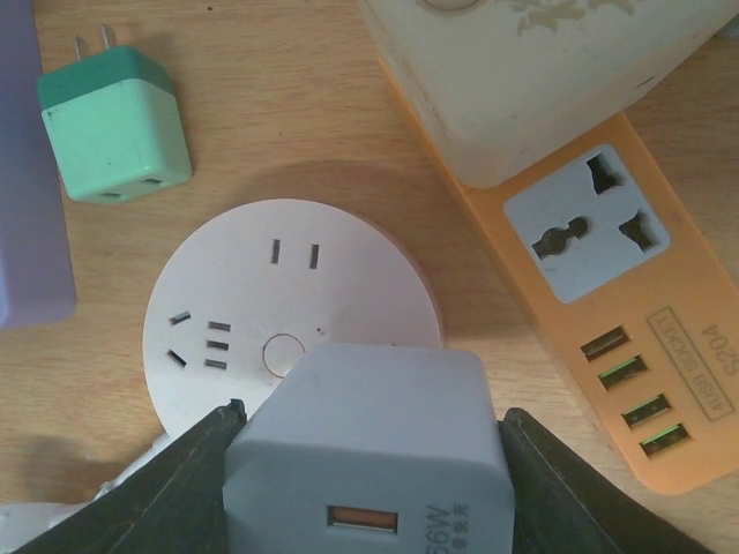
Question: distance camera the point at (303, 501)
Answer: 3.0 in

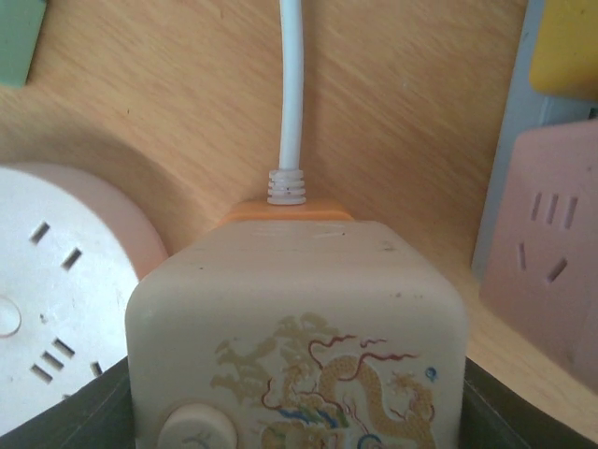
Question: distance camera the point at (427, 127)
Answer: 5.5 in

